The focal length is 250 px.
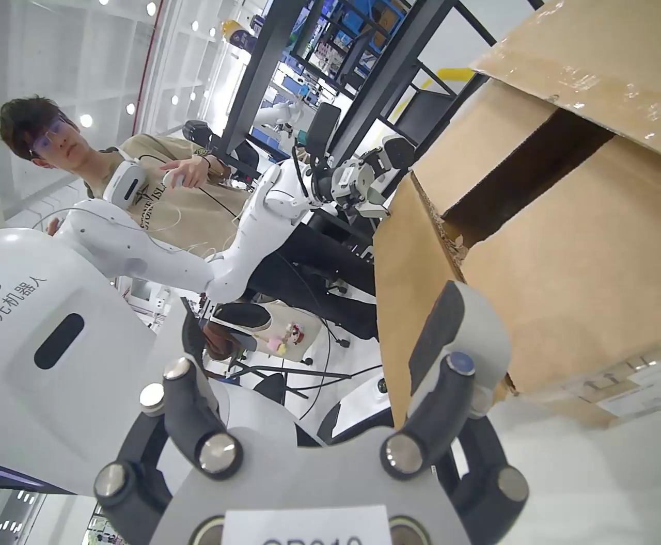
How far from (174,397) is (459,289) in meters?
0.097

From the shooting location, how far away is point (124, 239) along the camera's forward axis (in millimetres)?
445

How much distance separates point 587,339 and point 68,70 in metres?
4.943

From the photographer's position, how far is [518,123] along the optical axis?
0.211m

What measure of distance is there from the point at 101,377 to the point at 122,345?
0.142 feet

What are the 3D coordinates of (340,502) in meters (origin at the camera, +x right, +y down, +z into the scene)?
(0.004, 0.046, 0.049)

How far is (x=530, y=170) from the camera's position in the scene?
0.300 m

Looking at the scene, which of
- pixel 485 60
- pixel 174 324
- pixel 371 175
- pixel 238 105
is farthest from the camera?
pixel 238 105

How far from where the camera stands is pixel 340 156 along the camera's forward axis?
0.766 m

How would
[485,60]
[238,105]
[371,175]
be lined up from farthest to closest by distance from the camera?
[238,105], [371,175], [485,60]

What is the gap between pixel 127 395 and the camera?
29.5 centimetres

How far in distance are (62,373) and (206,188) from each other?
0.694 metres

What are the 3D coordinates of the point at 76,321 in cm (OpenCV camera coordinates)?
(-28.5, 5.5, 27.6)

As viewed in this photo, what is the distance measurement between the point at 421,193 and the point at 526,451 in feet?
0.985

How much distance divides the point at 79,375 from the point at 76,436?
0.203 feet

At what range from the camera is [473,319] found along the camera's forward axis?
79mm

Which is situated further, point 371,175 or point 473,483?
point 371,175

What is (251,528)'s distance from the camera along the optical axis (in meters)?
0.045

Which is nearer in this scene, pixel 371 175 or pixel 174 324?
pixel 174 324

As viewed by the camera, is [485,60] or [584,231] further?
[485,60]

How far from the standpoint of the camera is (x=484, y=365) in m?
0.076

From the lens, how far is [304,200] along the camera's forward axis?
45.3 centimetres

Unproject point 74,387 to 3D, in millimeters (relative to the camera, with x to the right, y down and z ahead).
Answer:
(-271, 124, 257)
